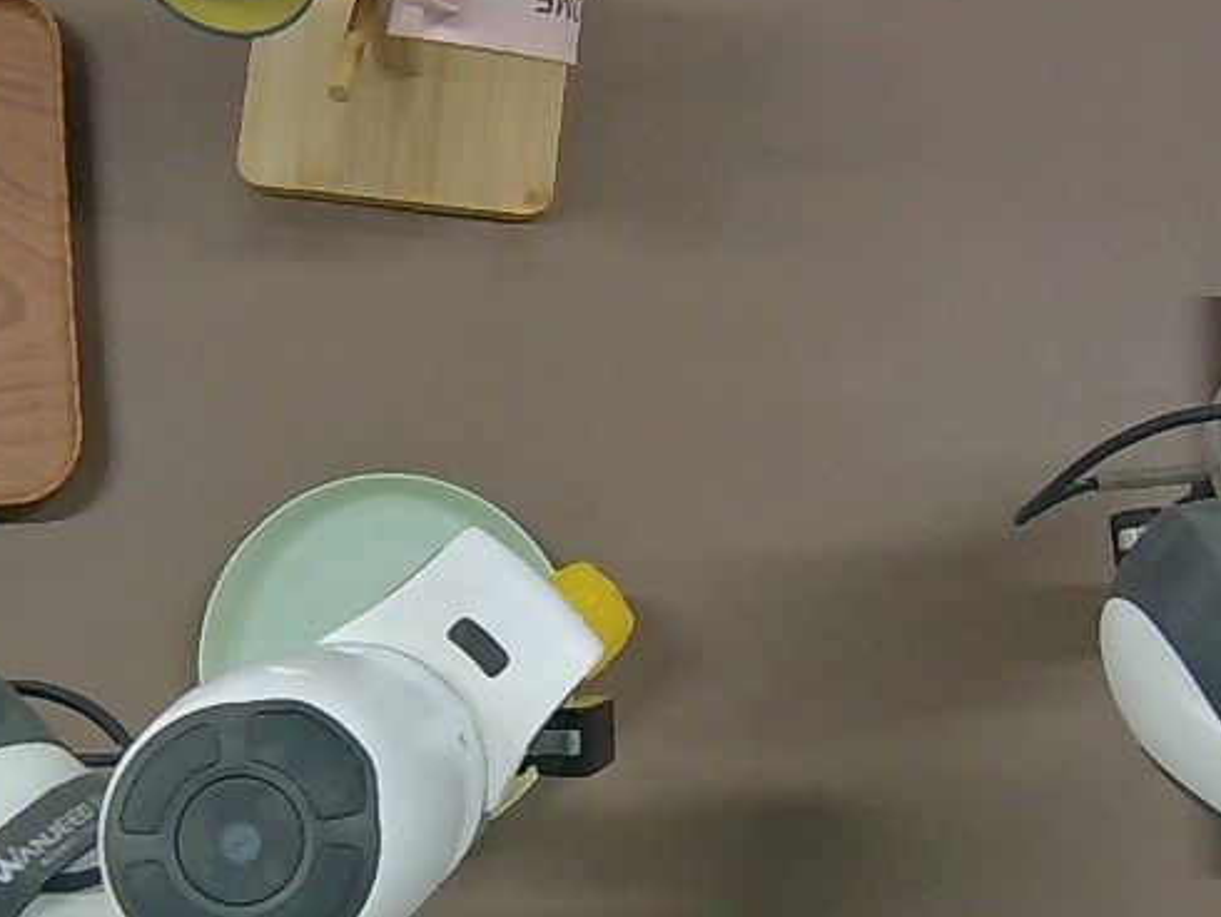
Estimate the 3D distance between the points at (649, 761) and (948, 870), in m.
0.158
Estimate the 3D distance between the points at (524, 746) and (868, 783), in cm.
33.6
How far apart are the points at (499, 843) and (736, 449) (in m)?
0.231
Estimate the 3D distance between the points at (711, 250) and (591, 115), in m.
0.093
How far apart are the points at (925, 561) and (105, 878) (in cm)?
53.9
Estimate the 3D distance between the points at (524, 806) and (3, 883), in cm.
40.6
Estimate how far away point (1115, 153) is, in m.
0.876
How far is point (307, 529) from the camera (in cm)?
85.3
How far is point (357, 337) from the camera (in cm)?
86.8
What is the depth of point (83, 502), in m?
0.851
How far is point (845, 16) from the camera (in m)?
0.881
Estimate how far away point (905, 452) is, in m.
0.859
